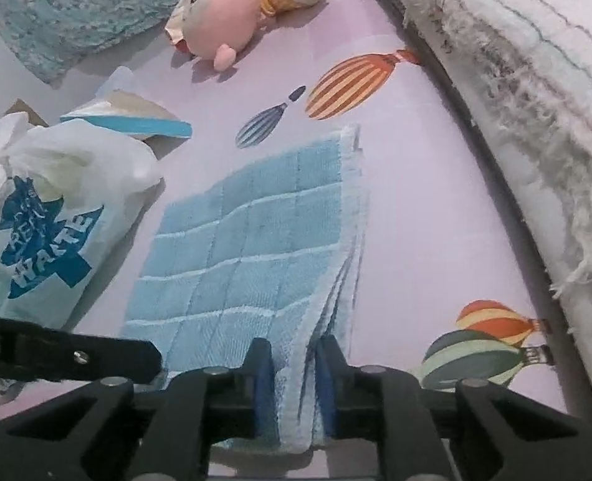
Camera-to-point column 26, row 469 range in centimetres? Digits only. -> 5.1
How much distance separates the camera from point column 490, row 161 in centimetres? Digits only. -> 20.4
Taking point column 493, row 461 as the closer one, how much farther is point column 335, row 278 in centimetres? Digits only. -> 13.4
